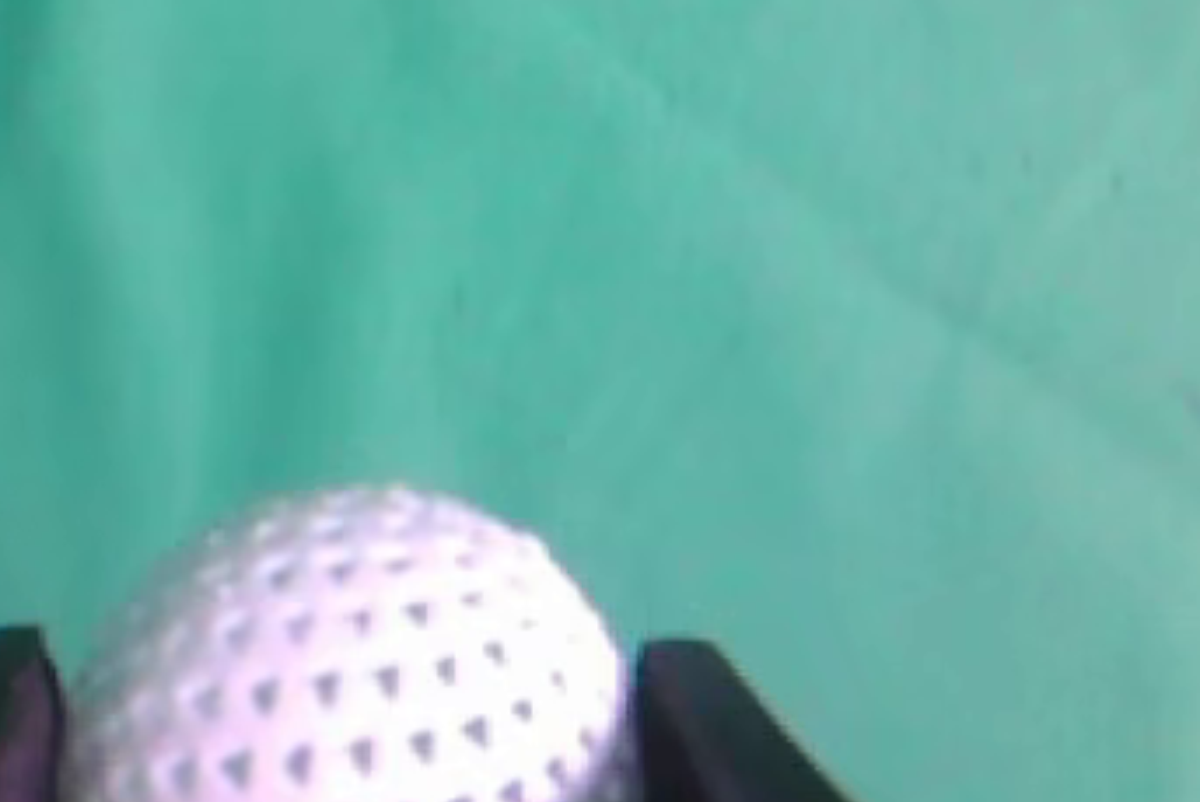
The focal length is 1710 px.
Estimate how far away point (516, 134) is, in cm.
25.1
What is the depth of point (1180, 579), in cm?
23.6
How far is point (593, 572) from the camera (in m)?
0.25
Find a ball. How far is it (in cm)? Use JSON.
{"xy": [355, 761], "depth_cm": 9.9}
